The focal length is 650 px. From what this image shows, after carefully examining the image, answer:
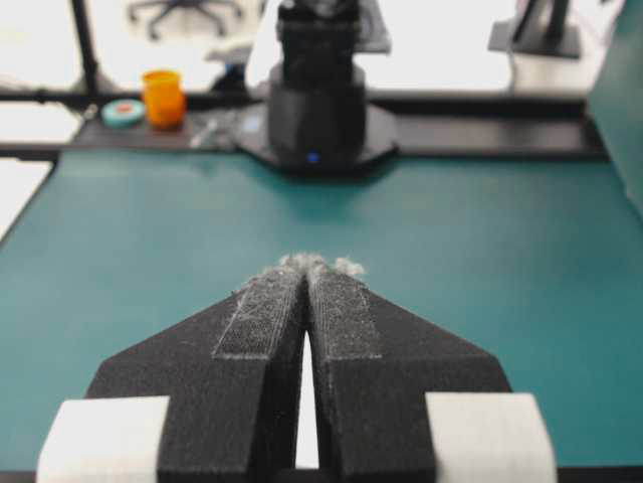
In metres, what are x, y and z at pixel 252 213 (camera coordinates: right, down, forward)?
(-0.070, -0.040, 0.709)

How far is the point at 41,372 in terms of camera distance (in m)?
0.502

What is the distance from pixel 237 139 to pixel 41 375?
411mm

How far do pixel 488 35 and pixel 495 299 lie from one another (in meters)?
0.833

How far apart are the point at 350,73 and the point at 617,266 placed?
35.1 cm

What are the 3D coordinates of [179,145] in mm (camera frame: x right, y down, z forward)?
(-176, -135, 834)

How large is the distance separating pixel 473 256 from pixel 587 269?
11.0cm

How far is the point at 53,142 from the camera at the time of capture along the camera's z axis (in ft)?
2.695

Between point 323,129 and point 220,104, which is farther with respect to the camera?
point 220,104

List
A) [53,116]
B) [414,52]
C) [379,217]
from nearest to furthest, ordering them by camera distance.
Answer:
[379,217] → [53,116] → [414,52]

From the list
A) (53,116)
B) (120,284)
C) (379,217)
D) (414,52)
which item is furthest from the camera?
(414,52)

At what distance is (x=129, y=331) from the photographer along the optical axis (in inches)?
21.39

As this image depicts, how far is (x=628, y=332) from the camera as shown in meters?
0.561

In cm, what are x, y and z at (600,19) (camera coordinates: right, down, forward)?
(56.1, -45.8, 129.2)

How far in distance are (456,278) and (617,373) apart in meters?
0.164

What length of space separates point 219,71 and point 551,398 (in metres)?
0.766

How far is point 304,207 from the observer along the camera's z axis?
0.725 m

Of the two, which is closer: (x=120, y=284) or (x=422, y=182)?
(x=120, y=284)

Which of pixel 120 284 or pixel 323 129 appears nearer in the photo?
pixel 120 284

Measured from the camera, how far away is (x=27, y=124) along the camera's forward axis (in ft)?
2.927

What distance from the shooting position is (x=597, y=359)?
532 mm

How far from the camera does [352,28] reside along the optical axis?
693 millimetres

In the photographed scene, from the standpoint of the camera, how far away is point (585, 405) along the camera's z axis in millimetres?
491
